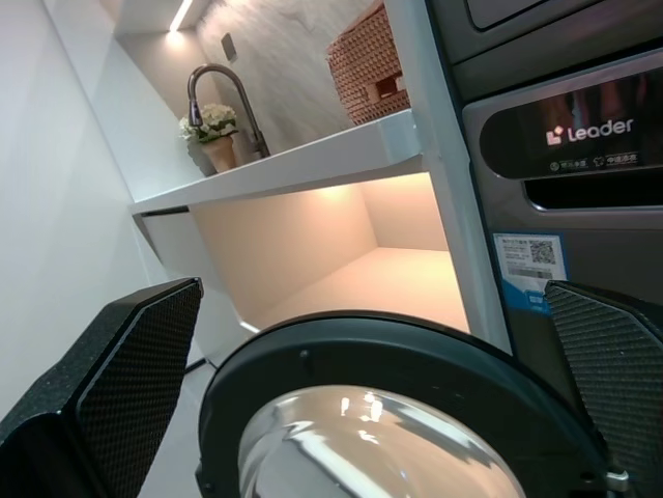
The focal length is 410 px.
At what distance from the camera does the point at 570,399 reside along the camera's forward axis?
0.359 m

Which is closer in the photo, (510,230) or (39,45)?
(510,230)

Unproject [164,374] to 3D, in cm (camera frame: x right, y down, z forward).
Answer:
(-3.5, 2.6, 8.5)

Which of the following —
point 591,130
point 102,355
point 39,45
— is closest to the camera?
point 102,355

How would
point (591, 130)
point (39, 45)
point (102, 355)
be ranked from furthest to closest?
point (39, 45)
point (591, 130)
point (102, 355)

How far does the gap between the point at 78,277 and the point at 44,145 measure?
0.487m

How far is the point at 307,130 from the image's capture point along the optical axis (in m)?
1.349

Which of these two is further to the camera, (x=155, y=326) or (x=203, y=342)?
(x=203, y=342)

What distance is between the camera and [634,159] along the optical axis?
0.246 metres

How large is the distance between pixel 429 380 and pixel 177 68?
1.688 metres

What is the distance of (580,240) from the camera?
0.292 meters

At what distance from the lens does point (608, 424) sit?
8.3 centimetres

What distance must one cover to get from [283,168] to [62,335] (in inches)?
58.08

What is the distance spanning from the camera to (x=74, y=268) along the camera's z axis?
1507mm

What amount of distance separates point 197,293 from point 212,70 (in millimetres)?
1638

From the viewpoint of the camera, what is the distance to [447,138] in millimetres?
333

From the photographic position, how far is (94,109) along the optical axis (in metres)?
1.481

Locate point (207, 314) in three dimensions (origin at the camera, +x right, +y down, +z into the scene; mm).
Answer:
(-396, 198, 1296)

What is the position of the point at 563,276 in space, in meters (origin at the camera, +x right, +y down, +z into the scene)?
(0.179, 0.018, 0.314)

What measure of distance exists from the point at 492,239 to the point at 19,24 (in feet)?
5.678

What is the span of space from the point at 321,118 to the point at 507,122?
1.032 meters

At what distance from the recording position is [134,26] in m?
1.505

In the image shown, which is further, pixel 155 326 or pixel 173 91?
pixel 173 91
